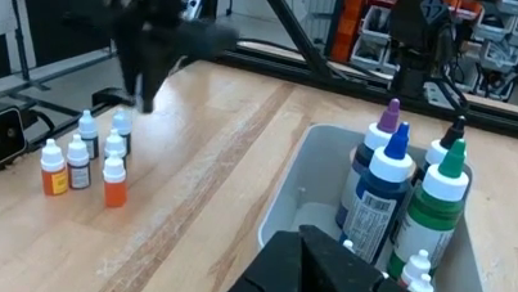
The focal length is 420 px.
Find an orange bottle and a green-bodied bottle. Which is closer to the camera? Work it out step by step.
Orange bottle: at (115, 173), depth ≈ 34.3 cm
Green-bodied bottle: at (437, 203), depth ≈ 28.5 cm
Depths: 28.5 < 34.3
Closer: green-bodied bottle
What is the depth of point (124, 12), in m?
0.333
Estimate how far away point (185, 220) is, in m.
0.355
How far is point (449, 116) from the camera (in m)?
0.651
